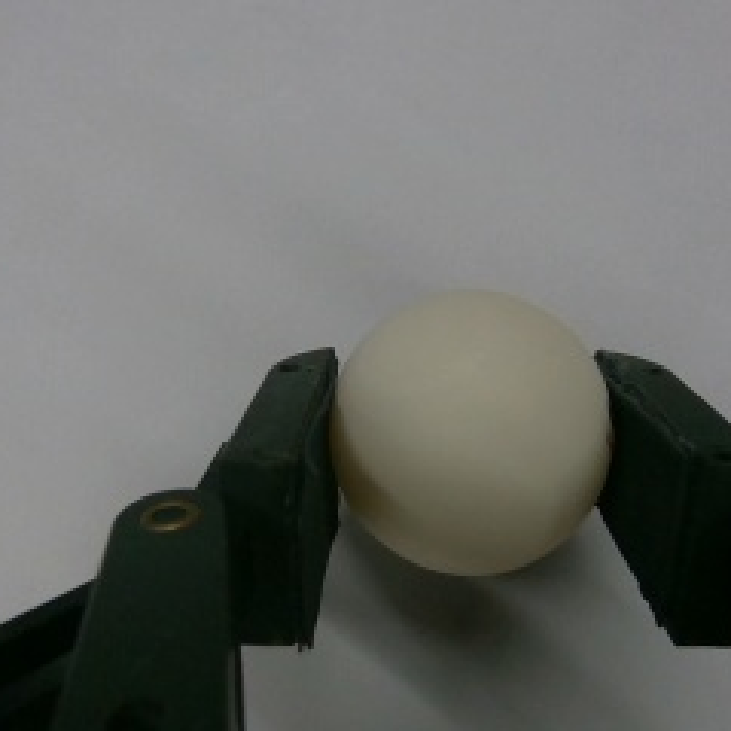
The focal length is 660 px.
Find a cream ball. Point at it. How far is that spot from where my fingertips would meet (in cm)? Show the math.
Where the fingertips would meet: pixel (462, 403), depth ≈ 11.2 cm
Cream ball: pixel (467, 427), depth ≈ 7.1 cm
Forward = object depth - fingertip depth = 7.1 - 11.2 = -4.1 cm
Right of the fingertips ≈ -0.3 cm
Down from the fingertips ≈ 0.0 cm
Total distance = √(forward² + right² + down²) = √((-4.1)² + (-0.3)² + 0.0²) = 4.1 cm
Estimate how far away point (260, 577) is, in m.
0.072
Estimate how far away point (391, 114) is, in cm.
15.3
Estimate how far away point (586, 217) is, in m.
0.145
